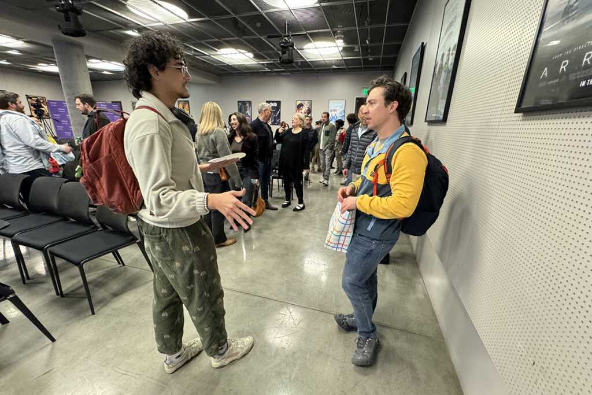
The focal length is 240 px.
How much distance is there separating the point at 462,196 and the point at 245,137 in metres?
2.44

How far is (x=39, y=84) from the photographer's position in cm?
1114

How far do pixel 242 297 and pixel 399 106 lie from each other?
73.0 inches

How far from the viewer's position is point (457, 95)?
1726 mm

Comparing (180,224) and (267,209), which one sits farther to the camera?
(267,209)

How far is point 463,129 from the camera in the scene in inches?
59.9

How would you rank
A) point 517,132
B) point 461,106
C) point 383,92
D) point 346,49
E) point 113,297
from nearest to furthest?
point 517,132 → point 383,92 → point 461,106 → point 113,297 → point 346,49

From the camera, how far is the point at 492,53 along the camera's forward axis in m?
1.24

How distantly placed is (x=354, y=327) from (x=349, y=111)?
9489 millimetres

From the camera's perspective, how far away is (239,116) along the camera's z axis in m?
3.03

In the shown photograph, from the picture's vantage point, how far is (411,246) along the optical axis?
113 inches

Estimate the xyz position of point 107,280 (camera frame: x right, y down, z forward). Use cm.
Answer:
(-176, 78, 220)

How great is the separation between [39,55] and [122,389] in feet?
37.5

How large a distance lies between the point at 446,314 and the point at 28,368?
8.67ft

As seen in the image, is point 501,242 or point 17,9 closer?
point 501,242

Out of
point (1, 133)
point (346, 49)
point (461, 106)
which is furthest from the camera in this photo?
point (346, 49)

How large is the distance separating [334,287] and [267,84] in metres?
10.1

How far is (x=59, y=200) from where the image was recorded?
2.29m

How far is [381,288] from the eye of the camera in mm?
2145

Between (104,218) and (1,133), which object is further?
(1,133)

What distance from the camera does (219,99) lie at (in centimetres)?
1104

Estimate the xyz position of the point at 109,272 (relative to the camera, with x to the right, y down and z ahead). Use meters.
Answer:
(-1.84, 0.74, 2.32)

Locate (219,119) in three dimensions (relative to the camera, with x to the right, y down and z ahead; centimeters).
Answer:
(-81, -83, 250)
